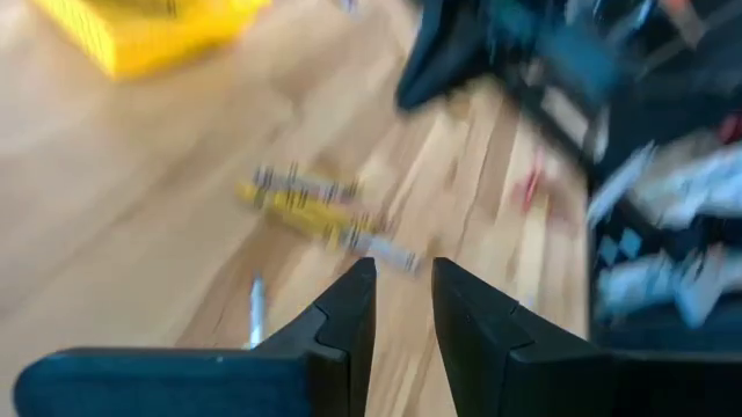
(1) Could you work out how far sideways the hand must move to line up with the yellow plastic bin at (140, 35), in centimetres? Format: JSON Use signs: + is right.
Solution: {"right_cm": -16.1}
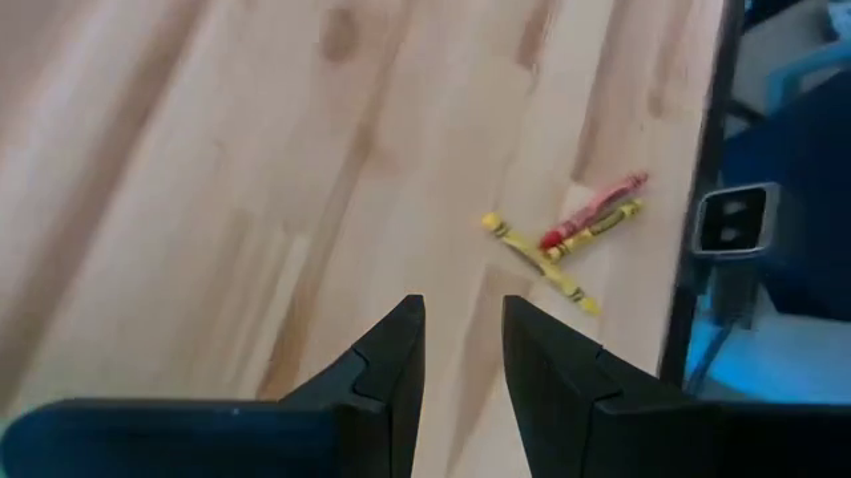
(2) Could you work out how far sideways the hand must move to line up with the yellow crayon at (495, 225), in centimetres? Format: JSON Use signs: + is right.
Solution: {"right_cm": 2.7}
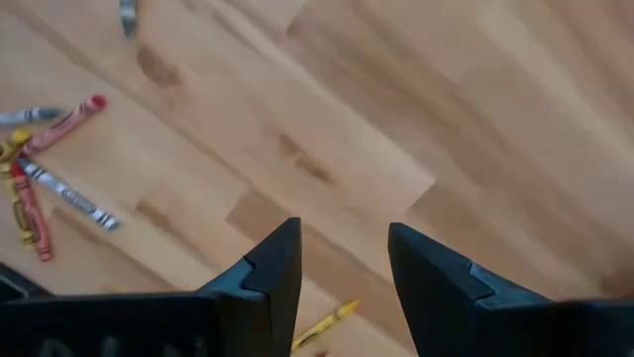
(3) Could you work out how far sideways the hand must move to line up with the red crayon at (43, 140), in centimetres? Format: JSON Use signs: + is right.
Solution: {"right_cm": -22.9}
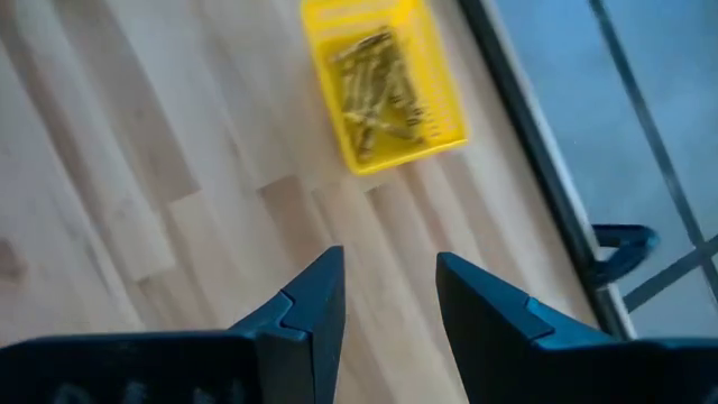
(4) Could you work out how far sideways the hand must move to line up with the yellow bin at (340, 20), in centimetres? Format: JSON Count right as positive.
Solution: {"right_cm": -3.5}
